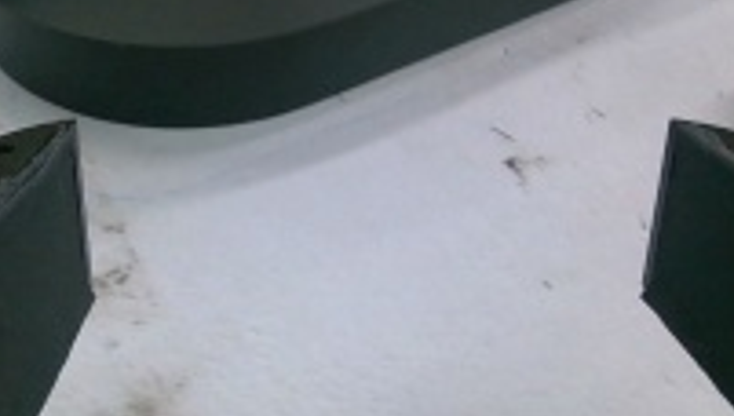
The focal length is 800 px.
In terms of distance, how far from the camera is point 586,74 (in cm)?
27.3

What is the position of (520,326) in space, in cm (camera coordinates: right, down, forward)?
(3.7, 2.8, 19.8)

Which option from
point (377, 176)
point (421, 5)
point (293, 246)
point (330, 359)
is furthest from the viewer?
point (421, 5)

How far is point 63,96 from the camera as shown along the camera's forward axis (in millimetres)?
230

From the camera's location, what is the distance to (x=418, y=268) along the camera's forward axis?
0.678ft

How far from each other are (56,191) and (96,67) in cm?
13.9

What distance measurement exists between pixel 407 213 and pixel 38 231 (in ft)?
0.470

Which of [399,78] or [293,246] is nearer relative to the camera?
[293,246]

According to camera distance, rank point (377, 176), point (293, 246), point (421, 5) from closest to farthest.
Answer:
point (293, 246), point (377, 176), point (421, 5)

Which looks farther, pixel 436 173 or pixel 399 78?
pixel 399 78

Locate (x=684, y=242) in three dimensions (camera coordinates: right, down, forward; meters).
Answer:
(0.038, 0.004, 0.100)

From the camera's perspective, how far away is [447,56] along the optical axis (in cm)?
27.2

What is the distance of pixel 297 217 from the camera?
214 mm

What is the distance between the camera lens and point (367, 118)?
245mm

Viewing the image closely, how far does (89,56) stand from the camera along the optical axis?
21.5 cm

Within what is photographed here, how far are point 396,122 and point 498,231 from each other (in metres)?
0.050

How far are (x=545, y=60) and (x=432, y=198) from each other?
0.272 feet

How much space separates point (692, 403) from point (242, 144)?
0.439ft

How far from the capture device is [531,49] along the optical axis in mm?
280

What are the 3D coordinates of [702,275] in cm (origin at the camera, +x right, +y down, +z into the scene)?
(3.9, 0.8, 9.7)

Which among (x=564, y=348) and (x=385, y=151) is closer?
(x=564, y=348)

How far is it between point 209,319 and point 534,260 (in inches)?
3.37

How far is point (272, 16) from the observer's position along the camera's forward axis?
279 millimetres
